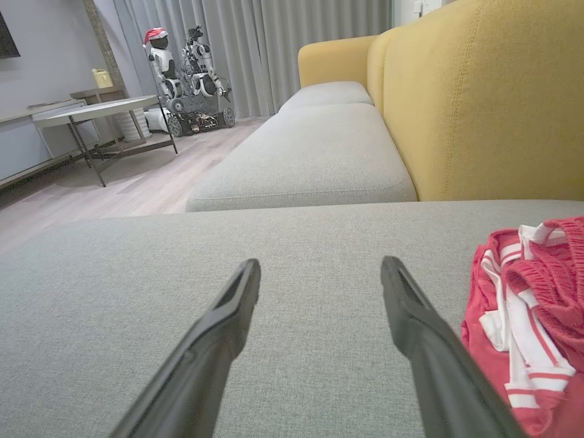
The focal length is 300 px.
Roughly how far is the point at (331, 199) from the point at (399, 135) in the actual scene?
(A) 209 mm (B) 439 mm
B
Roughly how far is the point at (384, 421) from the point at (6, 86) in the actual scene?
(A) 6391 mm (B) 3218 mm
B
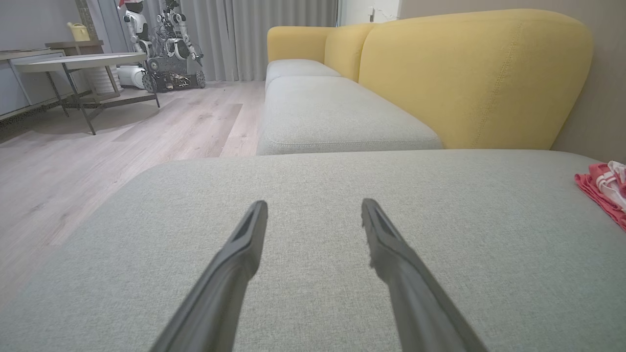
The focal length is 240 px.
Roughly how far is the point at (526, 61) from the point at (501, 333) in the actual scene?
(A) 142 mm (B) 663 mm (C) 307 mm
B
Roughly how far is the point at (371, 18) from the point at (403, 28) in the actual scene?
(A) 1283 mm (B) 2023 mm (C) 3189 mm
A
